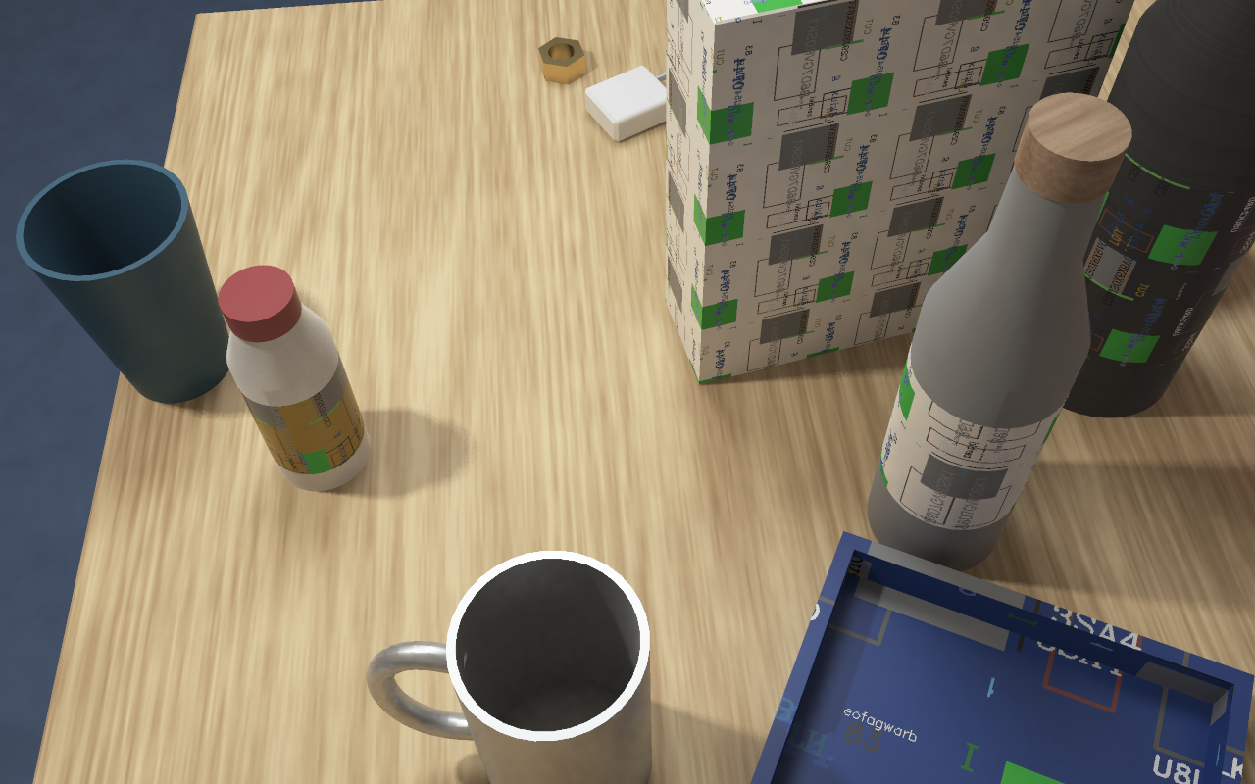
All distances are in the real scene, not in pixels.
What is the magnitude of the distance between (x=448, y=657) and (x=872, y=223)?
27.0 cm

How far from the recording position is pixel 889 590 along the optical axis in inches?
20.08

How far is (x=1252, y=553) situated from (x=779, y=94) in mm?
297

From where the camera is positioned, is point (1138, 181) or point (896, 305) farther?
point (896, 305)

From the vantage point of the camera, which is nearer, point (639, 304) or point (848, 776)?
point (848, 776)

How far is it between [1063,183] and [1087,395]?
0.233 metres

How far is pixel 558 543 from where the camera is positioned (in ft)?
1.742

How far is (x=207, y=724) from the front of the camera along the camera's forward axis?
1.591ft

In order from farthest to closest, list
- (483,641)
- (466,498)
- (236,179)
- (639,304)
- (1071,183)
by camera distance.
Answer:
(236,179) > (639,304) > (466,498) > (483,641) > (1071,183)

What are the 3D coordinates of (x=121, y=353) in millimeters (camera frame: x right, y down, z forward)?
(-235, -18, 542)

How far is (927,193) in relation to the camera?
513mm

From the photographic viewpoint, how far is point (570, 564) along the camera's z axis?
40.2 cm

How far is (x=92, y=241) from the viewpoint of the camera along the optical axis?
1.811 feet

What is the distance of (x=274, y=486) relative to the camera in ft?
1.812

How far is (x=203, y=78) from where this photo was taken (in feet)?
2.389

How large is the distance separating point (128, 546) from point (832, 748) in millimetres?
325

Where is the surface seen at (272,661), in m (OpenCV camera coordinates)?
(-0.152, 0.115, 0.501)
